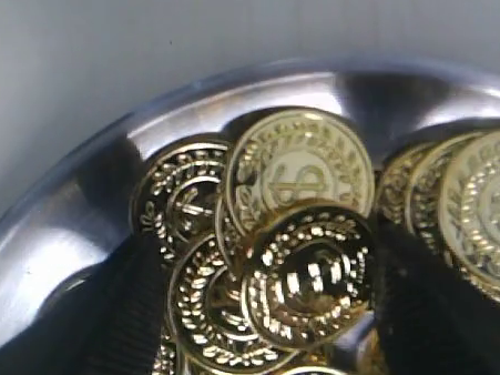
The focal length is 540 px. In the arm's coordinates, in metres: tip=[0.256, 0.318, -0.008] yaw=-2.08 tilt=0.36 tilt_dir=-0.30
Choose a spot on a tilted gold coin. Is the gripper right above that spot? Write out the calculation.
Tilted gold coin: at (307, 276)
Where the gripper would land: (265, 271)
Error right in the picture ~ 0.009 m
Error up in the picture ~ 0.000 m
Picture right, in the arm's axes = (cos(yaw), sin(yaw)) = (cos(-2.08), sin(-2.08)) = (-0.487, -0.873)
Picture up, in the arm's axes = (-sin(yaw), cos(yaw)) = (0.873, -0.487)
Move = error right * picture right + error up * picture up = 0.009 * (-0.487, -0.873) + 0.000 * (0.873, -0.487) = (-0.004, -0.008) m
Goal = tip + move = (0.256, 0.318) + (-0.004, -0.008) = (0.252, 0.310) m
Length of the move = sqrt((-0.004)**2 + (-0.008)**2) = 0.009 m
Lined up (within 0.02 m)? 0.009 < 0.02, so yes
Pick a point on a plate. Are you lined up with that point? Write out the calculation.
Plate: at (51, 229)
Where the gripper would land: (265, 271)
Error right in the picture ~ -0.050 m
Error up in the picture ~ 0.007 m
Picture right, in the arm's axes = (cos(yaw), sin(yaw)) = (cos(-2.08), sin(-2.08)) = (-0.487, -0.873)
Picture up, in the arm's axes = (-sin(yaw), cos(yaw)) = (0.873, -0.487)
Move = error right * picture right + error up * picture up = -0.050 * (-0.487, -0.873) + 0.007 * (0.873, -0.487) = (0.030, 0.040) m
Goal = tip + move = (0.256, 0.318) + (0.030, 0.040) = (0.286, 0.358) m
Length of the move = sqrt(0.030**2 + 0.040**2) = 0.050 m
Lined up (within 0.02 m)? 0.050 >= 0.02, so no
